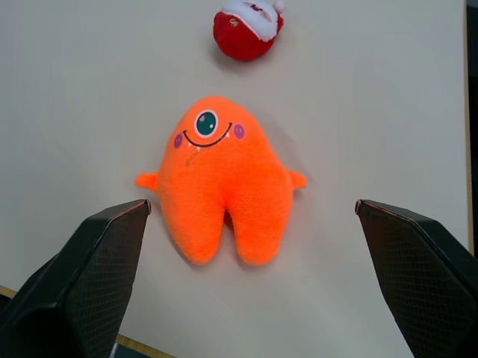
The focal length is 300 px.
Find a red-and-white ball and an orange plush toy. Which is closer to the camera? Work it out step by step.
Red-and-white ball: at (246, 30), depth ≈ 25.0 cm
Orange plush toy: at (222, 186), depth ≈ 19.6 cm
Depths: 19.6 < 25.0
Closer to the camera: orange plush toy
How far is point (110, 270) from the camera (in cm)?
7.1
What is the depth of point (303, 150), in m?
0.247
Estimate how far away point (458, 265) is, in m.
0.061
